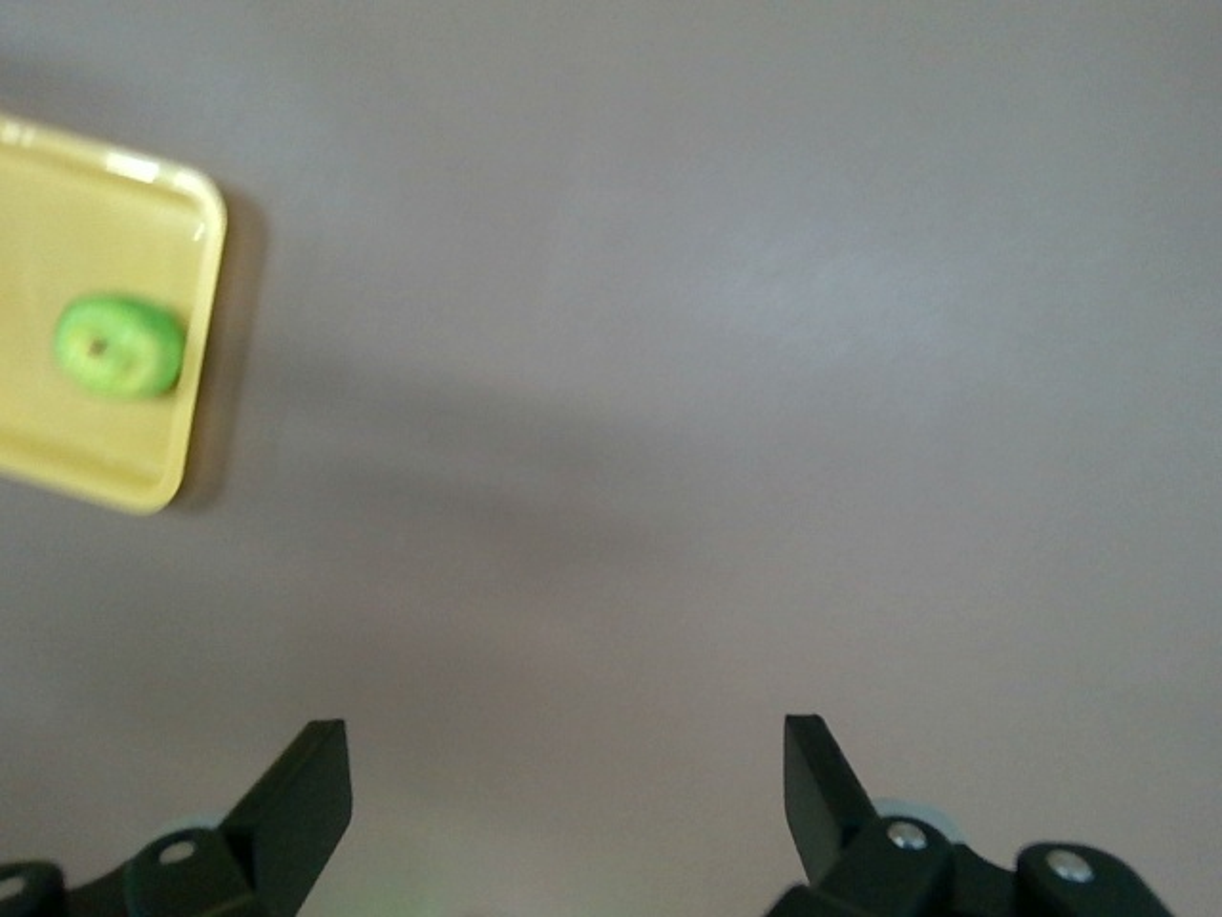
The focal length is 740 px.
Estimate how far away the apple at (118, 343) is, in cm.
53.5
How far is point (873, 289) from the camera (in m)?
0.524
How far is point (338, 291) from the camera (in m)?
0.565
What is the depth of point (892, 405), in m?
0.535
